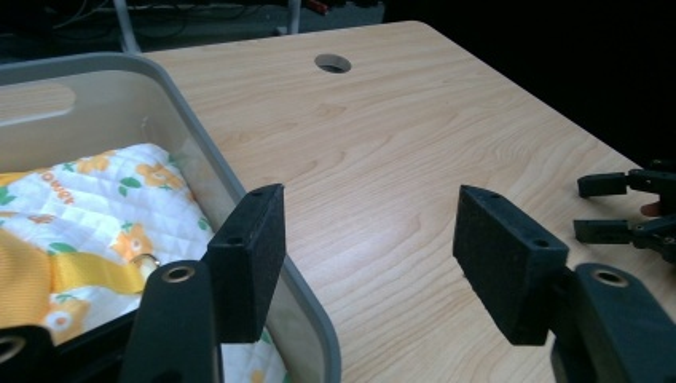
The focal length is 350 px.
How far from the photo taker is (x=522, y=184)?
0.367 meters

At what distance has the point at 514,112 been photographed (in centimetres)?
46.3

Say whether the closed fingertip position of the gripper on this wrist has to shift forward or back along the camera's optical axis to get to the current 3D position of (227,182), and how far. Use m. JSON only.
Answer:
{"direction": "forward", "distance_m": 0.073}

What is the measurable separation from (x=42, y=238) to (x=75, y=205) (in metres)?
0.048

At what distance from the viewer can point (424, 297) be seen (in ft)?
0.847

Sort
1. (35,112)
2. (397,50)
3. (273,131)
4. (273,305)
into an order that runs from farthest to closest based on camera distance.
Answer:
(397,50) > (273,131) > (35,112) > (273,305)

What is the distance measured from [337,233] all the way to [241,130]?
0.480ft

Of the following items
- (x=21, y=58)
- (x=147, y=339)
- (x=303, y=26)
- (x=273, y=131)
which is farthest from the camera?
(x=303, y=26)

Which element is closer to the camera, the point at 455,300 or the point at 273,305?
the point at 273,305

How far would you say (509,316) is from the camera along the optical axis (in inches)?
3.04

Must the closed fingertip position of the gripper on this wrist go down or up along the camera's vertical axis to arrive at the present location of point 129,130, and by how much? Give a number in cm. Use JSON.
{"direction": "up", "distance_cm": 5.6}

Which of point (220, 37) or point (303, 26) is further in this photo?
point (303, 26)

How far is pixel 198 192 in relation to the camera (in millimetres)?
242

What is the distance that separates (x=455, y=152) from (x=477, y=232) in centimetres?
30.9

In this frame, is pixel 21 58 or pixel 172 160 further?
pixel 21 58

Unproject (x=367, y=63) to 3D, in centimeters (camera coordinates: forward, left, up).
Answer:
(47.6, -4.0, 17.7)

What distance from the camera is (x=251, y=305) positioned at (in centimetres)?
7.5

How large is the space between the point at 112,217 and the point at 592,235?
0.386m

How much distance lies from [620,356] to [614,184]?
38.5 centimetres

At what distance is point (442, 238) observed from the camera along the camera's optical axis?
0.977ft

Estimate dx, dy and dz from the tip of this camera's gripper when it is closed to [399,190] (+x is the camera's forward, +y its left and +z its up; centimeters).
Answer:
(21.2, -4.8, 0.9)

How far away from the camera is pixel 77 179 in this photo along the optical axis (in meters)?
0.219

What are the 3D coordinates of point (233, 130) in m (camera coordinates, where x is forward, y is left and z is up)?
(0.338, 0.102, 0.060)

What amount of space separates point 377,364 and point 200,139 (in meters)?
0.178

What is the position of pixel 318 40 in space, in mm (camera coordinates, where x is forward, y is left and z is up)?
(490, 29, 214)

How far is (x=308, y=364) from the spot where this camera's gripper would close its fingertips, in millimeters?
93

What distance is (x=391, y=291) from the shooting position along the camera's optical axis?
0.257 meters
